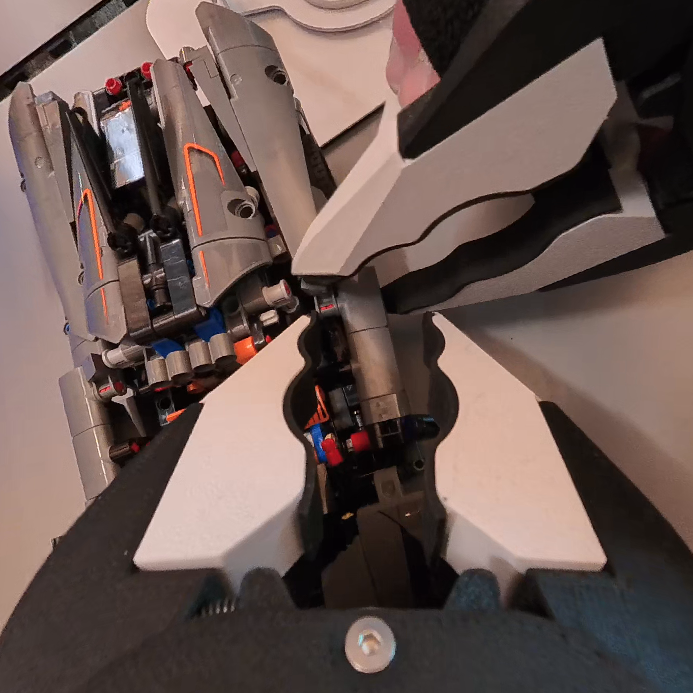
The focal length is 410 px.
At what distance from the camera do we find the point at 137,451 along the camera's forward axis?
0.152 meters

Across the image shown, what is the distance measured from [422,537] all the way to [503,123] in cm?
10.9

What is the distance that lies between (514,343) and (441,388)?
0.090 m

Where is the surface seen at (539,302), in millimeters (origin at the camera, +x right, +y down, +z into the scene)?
(85, -19, 175)

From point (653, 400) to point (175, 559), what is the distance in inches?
6.86

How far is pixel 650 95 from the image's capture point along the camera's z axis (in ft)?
0.253

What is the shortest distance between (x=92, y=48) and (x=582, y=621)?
0.375 m

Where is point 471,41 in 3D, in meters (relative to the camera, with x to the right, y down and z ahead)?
(0.023, -0.055, 0.075)

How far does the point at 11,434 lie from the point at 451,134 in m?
0.261

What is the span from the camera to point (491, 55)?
7.2 centimetres

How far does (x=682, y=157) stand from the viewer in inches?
3.66

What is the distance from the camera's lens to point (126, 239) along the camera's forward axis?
14.4cm

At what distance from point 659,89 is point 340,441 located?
12.1cm

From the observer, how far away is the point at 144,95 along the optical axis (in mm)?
163

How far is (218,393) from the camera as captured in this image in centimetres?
9.8

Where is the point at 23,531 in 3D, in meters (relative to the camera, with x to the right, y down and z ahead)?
(-0.160, 0.093, 0.214)

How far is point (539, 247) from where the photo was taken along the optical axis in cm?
12.2

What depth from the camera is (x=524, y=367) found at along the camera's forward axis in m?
0.170
